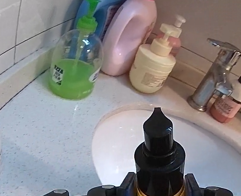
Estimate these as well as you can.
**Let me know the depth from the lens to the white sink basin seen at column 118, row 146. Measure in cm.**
36.3 centimeters

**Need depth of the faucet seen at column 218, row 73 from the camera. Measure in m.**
0.399 meters

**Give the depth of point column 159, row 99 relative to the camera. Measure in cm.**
44.9 centimeters

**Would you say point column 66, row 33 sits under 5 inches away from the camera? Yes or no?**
No

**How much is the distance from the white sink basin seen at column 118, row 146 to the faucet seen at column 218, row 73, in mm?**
235 millimeters

